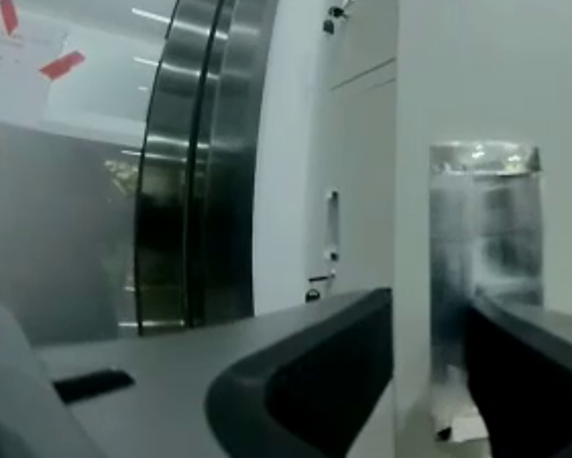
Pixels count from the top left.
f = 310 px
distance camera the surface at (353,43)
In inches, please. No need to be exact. Somewhere near 17 in.
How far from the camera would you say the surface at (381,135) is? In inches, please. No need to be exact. 15 in.
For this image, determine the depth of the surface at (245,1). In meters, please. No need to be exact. Roughly 0.48 m.
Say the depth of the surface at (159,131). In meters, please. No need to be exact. I'd say 0.66 m.
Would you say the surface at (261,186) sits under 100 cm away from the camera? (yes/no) Yes
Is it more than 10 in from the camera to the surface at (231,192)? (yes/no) Yes
